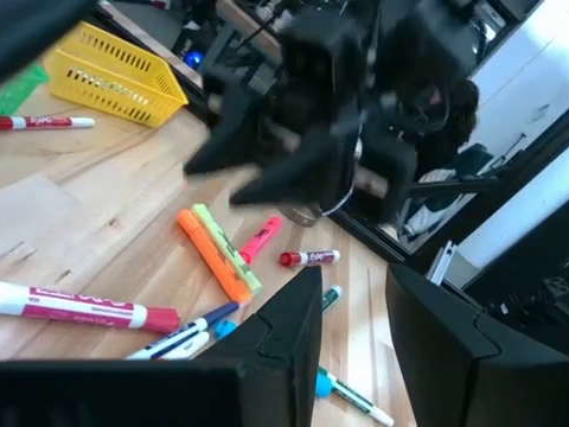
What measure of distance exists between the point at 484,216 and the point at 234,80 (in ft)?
1.690

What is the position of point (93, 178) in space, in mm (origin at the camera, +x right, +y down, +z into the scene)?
(-184, -34, 392)

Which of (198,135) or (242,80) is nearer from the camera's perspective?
(242,80)

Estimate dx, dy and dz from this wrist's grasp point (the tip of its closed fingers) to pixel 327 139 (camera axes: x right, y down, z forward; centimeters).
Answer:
(0.8, -6.8, 14.3)

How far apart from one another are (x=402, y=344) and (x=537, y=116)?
13.637ft

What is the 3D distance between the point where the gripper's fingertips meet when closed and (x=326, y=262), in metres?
0.453

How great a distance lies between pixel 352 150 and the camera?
25.5 centimetres

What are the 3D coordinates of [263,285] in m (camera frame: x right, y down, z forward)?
(-0.022, 0.080, 0.431)

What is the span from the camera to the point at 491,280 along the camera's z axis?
292.2cm

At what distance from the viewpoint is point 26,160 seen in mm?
356

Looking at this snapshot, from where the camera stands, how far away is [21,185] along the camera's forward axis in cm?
33.4

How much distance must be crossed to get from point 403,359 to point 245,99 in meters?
0.235

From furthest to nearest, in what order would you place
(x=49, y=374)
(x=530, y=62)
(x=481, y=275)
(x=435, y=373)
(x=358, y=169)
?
1. (x=530, y=62)
2. (x=481, y=275)
3. (x=358, y=169)
4. (x=435, y=373)
5. (x=49, y=374)

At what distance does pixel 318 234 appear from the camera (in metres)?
0.610

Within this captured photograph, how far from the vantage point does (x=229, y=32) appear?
1.890 m

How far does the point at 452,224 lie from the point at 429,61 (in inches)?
17.52

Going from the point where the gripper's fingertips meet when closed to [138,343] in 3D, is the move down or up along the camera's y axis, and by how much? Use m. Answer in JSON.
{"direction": "down", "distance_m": 0.075}

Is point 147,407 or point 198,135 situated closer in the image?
point 147,407

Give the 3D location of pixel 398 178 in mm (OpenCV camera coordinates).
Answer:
(75, -23, 245)

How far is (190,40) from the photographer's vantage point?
2.429 meters

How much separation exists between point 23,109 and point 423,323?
0.451 m

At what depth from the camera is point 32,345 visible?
24.8 centimetres

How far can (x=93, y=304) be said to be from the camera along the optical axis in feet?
0.899

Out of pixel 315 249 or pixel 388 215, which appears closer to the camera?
pixel 388 215

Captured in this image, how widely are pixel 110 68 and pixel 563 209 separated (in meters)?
3.164

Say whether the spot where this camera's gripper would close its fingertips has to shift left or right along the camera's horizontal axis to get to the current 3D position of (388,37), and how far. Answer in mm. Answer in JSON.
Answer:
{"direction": "right", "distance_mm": 57}

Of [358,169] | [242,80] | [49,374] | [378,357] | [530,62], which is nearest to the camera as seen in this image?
[49,374]
